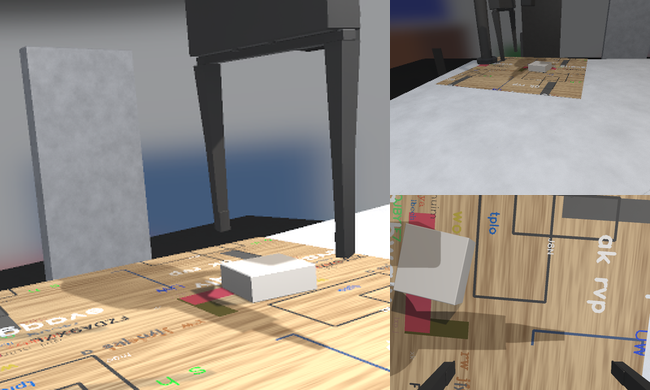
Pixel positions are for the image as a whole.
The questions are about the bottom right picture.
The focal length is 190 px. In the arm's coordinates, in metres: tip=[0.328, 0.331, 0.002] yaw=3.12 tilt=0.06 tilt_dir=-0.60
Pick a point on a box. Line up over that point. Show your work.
Box: at (433, 264)
Spot straight below the gripper: (531, 338)
Error right in the picture: about -0.090 m
Error up in the picture: about 0.074 m
Picture right, in the arm's axes = (cos(yaw), sin(yaw)) = (cos(3.12), sin(3.12)) = (-1.000, 0.022)
Picture up, in the arm's axes = (-sin(yaw), cos(yaw)) = (-0.022, -1.000)
Move = error right * picture right + error up * picture up = -0.090 * (-1.000, 0.022) + 0.074 * (-0.022, -1.000) = (0.088, -0.076) m
Goal = tip + move = (0.328, 0.331) + (0.088, -0.076) = (0.416, 0.255) m
Distance to move = sqrt(0.088^2 + (-0.076)^2) = 0.116 m
Lined up to begin with (within 0.02 m)? 0.116 >= 0.02, so no
